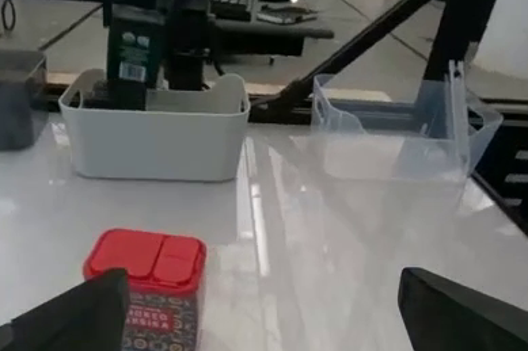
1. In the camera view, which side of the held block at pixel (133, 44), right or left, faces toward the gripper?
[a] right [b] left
a
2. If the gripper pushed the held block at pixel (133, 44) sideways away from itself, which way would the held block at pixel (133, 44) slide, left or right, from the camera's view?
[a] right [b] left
b
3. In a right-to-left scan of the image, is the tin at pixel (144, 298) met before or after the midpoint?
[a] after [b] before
a
